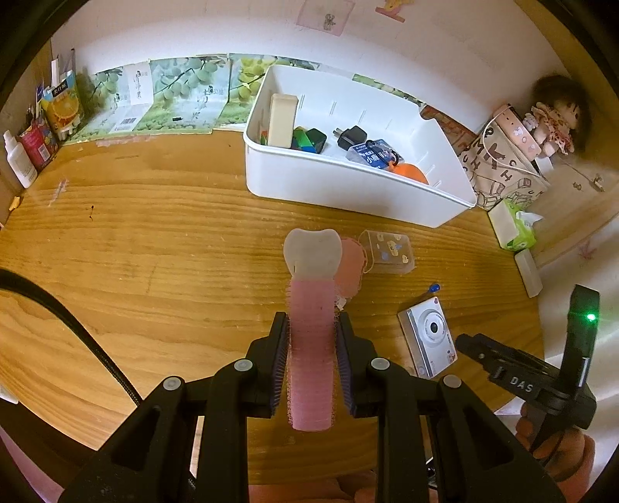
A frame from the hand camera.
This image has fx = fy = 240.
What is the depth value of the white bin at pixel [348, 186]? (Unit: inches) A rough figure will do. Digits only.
10
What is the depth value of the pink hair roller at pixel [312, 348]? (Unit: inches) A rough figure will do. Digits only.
4
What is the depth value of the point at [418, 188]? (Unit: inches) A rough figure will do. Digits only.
10
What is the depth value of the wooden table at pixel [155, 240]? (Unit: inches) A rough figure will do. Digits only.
9
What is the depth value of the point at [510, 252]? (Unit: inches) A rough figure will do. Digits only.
16
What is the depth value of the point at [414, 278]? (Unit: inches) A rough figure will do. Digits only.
11
